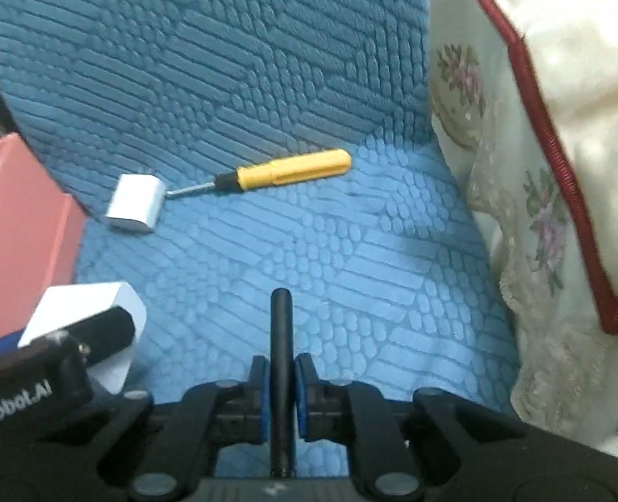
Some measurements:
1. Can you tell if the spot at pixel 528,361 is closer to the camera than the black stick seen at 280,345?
No
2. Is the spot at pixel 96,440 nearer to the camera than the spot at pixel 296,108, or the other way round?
The spot at pixel 96,440
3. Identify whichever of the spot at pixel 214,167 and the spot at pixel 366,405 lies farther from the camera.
The spot at pixel 214,167
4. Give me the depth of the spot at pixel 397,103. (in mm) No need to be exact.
323 mm
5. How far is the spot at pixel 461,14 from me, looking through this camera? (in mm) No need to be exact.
268 mm
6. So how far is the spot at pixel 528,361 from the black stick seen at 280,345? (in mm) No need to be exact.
166 mm
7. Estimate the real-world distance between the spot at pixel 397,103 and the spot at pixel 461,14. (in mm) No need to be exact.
94 mm
